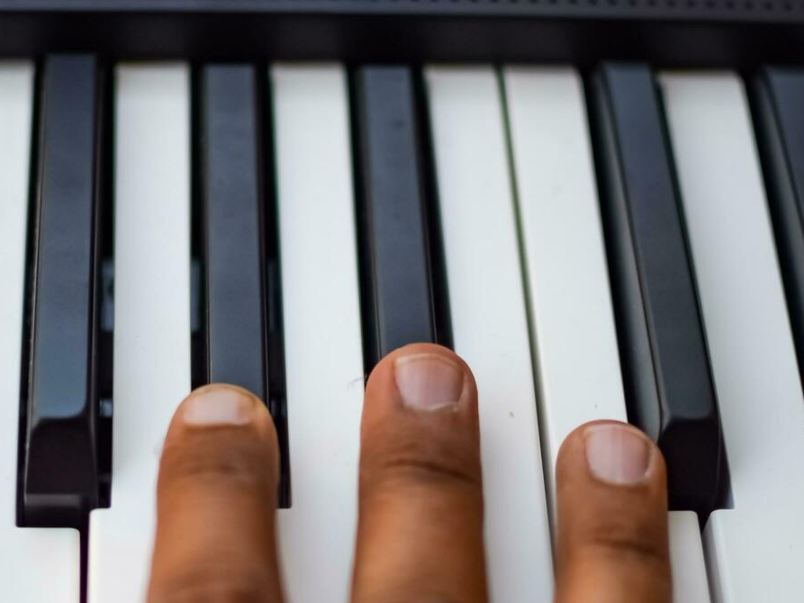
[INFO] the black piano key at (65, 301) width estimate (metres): 0.01
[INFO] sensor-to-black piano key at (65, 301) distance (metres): 0.31
